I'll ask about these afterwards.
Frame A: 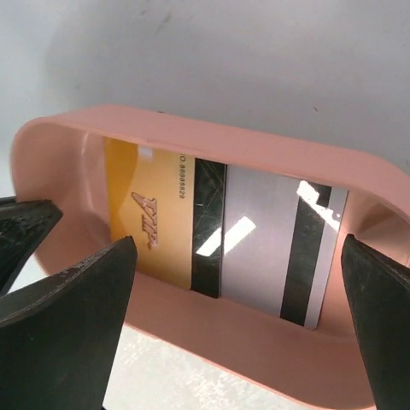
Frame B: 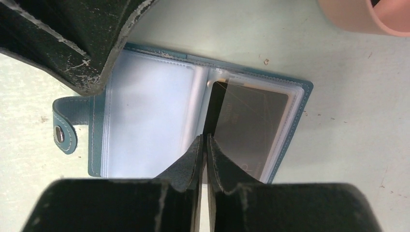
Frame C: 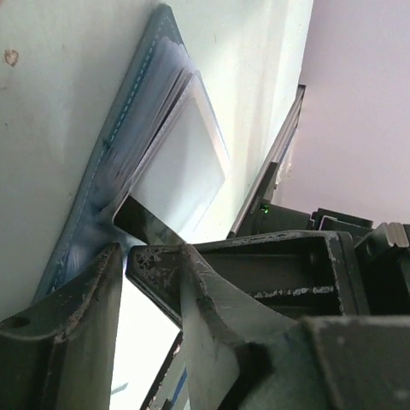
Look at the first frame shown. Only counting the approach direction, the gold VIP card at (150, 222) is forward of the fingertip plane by 0.032 m.
